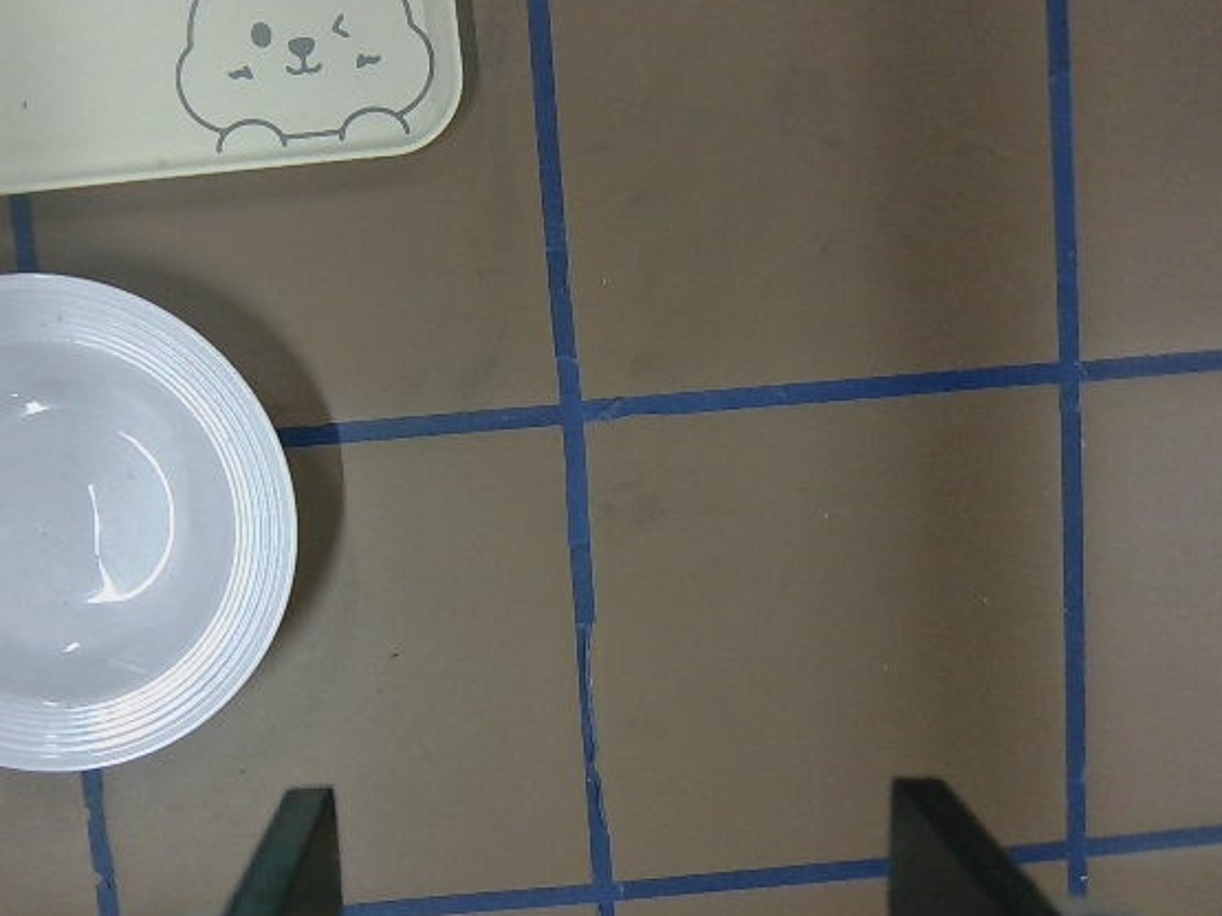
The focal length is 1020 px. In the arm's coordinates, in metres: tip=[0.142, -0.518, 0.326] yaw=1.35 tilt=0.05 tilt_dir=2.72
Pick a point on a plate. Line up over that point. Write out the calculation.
Plate: pixel (60, 529)
Going straight down, the gripper lands at: (555, 536)
Gap right in the picture ≈ -0.233 m
Gap up in the picture ≈ 0.009 m
Picture right, in the arm's axes = (cos(yaw), sin(yaw)) = (cos(1.35), sin(1.35)) = (0.219, 0.976)
Picture up, in the arm's axes = (-sin(yaw), cos(yaw)) = (-0.976, 0.219)
Move = gap right × picture right + gap up × picture up = -0.233 × (0.219, 0.976) + 0.009 × (-0.976, 0.219) = (-0.060, -0.225) m
New position = tip + move = (0.142, -0.518) + (-0.060, -0.225) = (0.082, -0.743) m
Length of the move = √((-0.060)² + (-0.225)²) = 0.233 m
Lined up before moving (within 0.02 m)? 0.233 ≥ 0.02, so no
